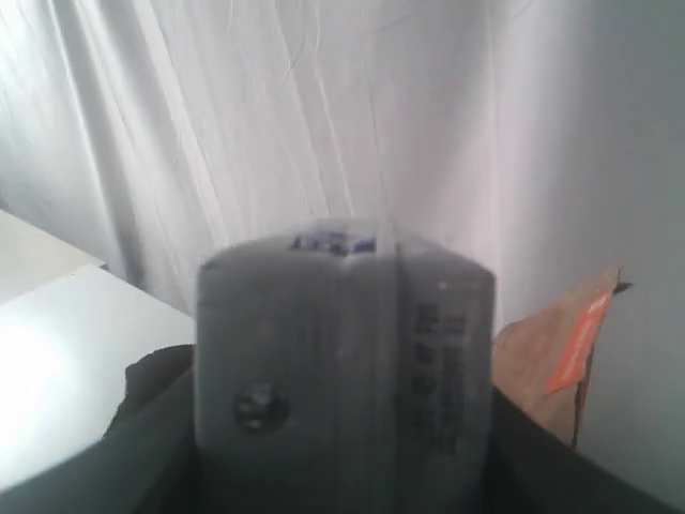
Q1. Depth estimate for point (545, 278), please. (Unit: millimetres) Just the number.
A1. 492

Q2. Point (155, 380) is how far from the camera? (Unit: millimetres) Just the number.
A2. 326

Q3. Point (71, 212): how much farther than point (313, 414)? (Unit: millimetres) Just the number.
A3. 1363

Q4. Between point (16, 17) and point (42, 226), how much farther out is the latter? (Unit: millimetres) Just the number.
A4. 535

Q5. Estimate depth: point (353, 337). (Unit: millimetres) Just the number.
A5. 69

